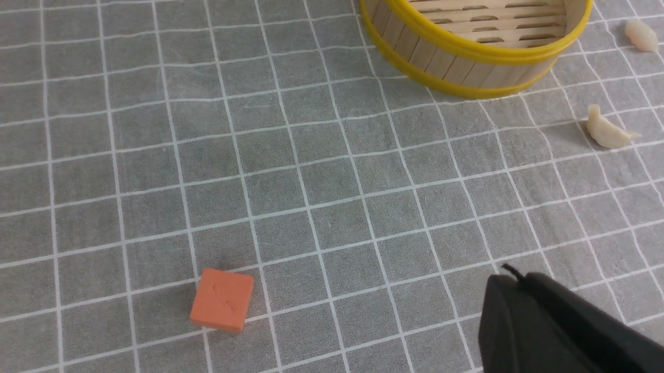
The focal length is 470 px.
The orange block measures 3.6cm across.
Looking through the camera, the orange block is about 31.8cm away.
